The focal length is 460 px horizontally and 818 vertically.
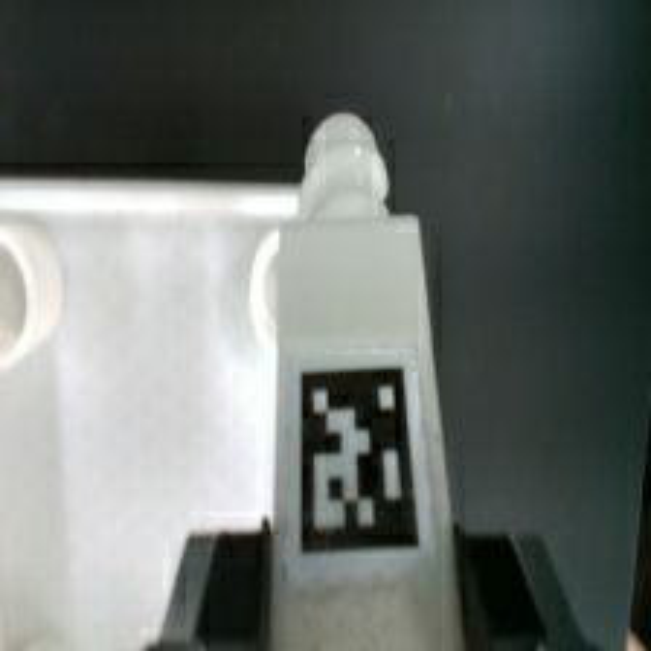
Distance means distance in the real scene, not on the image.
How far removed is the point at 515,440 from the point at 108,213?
211 mm

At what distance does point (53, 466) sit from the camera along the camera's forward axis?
0.701ft

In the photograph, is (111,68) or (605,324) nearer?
(111,68)

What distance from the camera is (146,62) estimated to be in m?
0.203

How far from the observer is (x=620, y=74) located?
23.2cm

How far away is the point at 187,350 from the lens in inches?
8.47

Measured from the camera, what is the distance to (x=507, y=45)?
0.732 feet

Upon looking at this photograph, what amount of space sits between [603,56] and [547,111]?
3.2 cm

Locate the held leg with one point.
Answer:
(356,364)

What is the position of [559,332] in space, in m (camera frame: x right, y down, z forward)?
(0.121, 0.004, 0.242)

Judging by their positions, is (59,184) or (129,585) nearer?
(59,184)

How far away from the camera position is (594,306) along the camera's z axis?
0.800ft

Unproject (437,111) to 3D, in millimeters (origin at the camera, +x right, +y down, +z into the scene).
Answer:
(52, -57, 222)

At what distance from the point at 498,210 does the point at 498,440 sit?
68mm

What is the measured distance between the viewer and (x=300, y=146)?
214 mm

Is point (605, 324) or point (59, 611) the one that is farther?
point (605, 324)

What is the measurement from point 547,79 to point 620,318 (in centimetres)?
8.4

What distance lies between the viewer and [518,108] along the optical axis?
227mm
